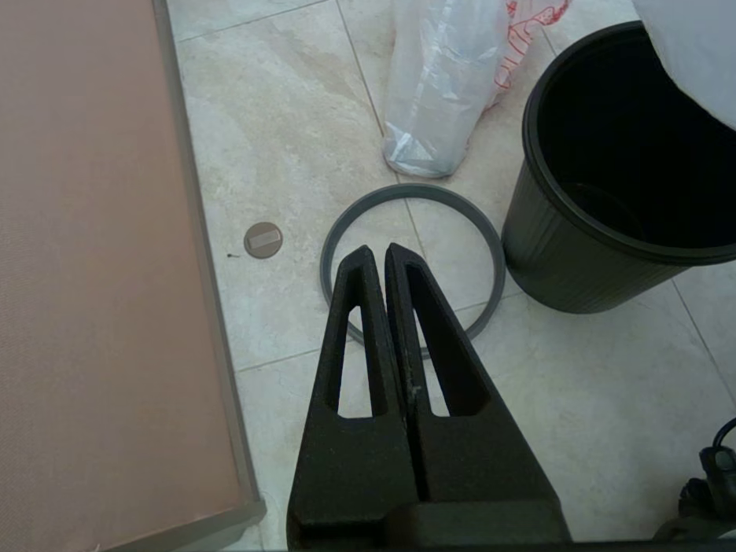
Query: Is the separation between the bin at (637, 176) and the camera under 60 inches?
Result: Yes.
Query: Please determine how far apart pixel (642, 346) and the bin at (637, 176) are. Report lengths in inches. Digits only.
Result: 9.4
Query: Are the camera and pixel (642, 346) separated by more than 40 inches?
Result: No.
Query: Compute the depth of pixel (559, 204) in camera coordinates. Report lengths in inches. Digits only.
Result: 19.6
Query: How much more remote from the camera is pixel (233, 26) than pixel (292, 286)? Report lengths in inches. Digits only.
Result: 8.9
